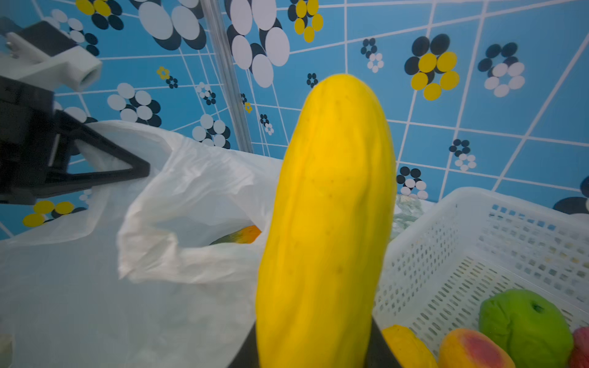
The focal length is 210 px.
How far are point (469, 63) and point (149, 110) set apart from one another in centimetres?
77.2

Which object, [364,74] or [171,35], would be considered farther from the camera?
[171,35]

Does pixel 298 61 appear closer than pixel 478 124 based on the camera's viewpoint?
No

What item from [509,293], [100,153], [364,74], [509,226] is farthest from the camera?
[364,74]

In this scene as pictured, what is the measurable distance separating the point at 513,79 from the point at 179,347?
67.0 cm

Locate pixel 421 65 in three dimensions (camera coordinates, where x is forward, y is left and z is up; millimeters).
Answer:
(429, -231, 220)

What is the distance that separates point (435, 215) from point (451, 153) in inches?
8.93

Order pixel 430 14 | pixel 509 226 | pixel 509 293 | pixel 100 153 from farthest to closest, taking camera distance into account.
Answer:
pixel 430 14
pixel 509 226
pixel 509 293
pixel 100 153

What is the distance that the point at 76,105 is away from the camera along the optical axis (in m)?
0.460

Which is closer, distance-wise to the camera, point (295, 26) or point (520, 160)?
point (520, 160)

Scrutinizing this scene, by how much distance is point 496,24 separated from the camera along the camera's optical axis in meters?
0.348

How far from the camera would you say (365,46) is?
18.62 inches

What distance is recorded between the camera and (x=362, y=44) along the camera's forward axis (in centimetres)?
47.4

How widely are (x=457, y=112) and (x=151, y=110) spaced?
76.9cm

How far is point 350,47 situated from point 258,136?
447mm

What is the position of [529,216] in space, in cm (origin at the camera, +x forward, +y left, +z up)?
(29.8, -31.7, -5.3)

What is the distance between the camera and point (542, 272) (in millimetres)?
294

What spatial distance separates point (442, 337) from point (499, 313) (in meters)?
0.072

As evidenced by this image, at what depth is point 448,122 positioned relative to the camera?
1.456ft

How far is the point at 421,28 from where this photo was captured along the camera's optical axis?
0.405 meters

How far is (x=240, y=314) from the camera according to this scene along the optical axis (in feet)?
1.038

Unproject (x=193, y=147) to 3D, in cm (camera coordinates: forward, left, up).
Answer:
(21.8, 12.5, 3.0)

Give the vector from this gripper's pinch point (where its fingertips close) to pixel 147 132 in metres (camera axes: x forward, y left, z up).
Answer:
(0.124, 0.174, 0.096)

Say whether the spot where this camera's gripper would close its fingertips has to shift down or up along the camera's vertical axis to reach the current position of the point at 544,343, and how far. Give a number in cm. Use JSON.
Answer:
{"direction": "down", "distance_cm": 10.5}

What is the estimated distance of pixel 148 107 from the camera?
0.569 meters

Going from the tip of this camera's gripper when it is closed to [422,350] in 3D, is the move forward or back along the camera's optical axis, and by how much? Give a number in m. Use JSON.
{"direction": "forward", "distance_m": 0.106}

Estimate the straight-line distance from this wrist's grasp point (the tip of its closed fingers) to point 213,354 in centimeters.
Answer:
28.1
